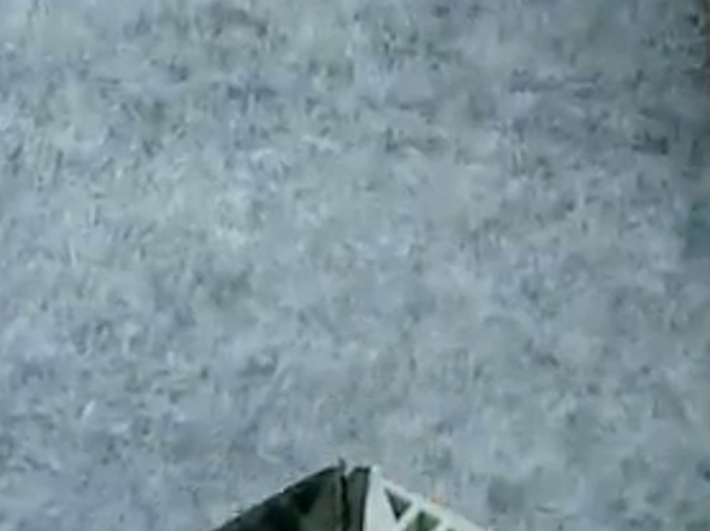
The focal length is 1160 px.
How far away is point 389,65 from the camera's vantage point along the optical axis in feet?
0.488

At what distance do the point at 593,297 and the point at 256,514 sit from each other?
0.051 m

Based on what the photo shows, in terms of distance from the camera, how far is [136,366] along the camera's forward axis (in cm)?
14.2

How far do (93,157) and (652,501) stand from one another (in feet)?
0.266

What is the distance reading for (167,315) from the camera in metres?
0.143

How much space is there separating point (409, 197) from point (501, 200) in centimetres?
1.1

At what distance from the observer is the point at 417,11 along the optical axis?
0.493 feet

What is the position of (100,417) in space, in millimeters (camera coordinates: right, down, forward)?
(-31, 18, 140)

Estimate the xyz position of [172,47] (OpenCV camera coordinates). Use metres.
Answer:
(-0.024, -0.028, 0.153)

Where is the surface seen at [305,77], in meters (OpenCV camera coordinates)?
(-0.006, -0.024, 0.150)

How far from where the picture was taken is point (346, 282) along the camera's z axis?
141mm

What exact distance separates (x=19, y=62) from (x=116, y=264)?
0.031 m

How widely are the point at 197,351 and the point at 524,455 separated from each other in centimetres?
4.1

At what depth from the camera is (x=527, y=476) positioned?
13.3cm

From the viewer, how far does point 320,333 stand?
0.460 feet

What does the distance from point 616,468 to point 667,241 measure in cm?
2.8

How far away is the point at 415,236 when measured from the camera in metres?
0.142

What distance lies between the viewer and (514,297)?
0.454ft
